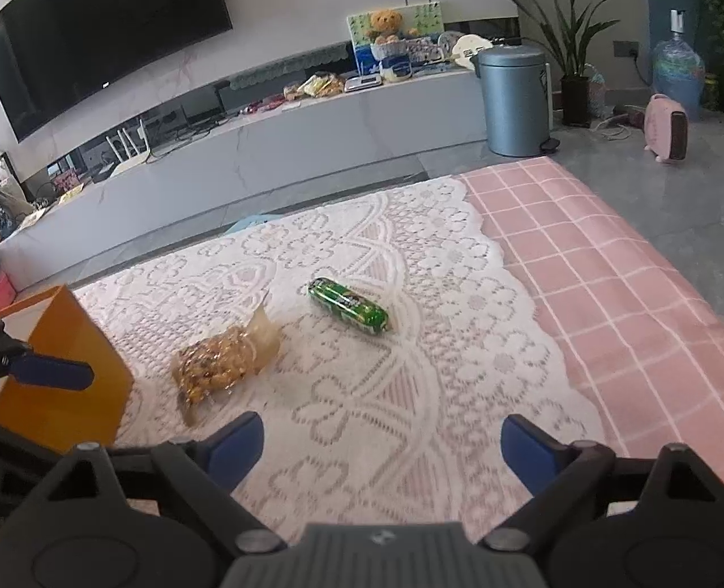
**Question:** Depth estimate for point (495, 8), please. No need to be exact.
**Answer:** 148 cm.

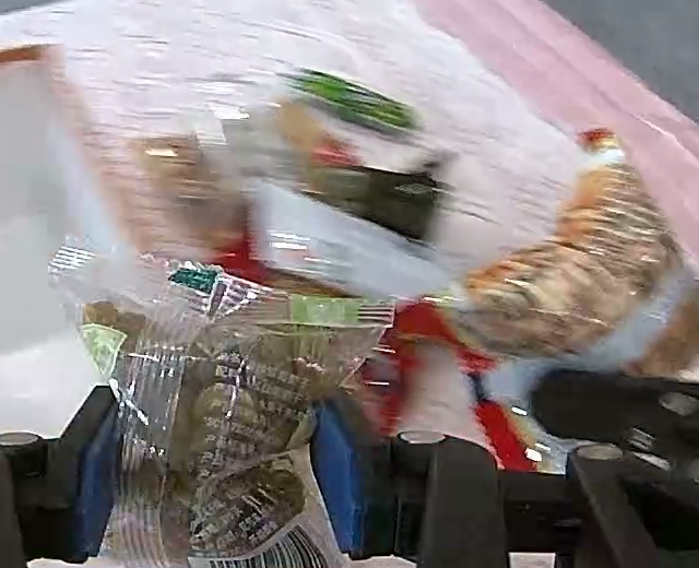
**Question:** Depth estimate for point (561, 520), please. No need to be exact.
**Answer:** 9 cm.

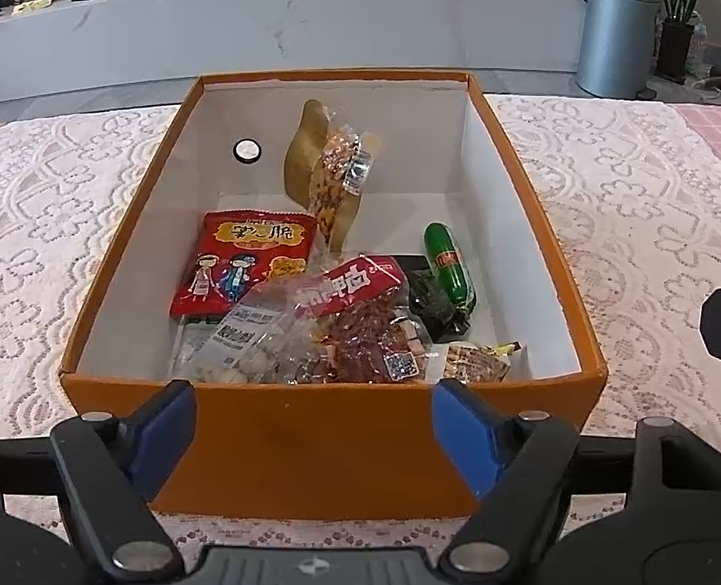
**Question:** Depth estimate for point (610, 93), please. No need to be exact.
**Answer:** 163 cm.

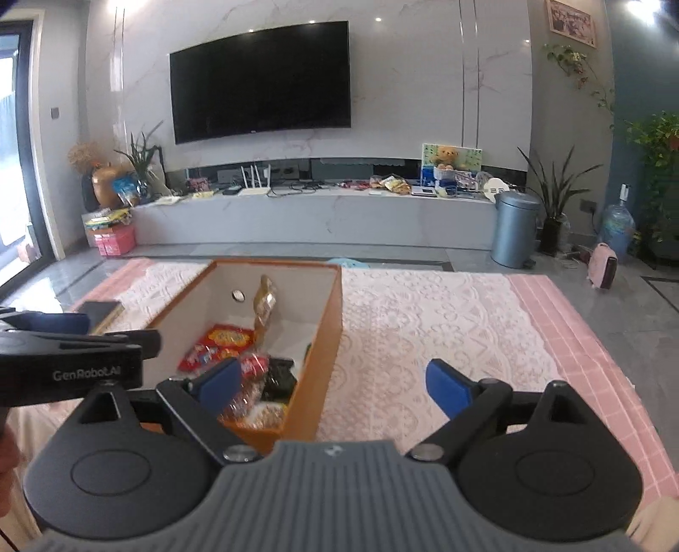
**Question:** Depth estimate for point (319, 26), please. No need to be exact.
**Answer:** 138 cm.

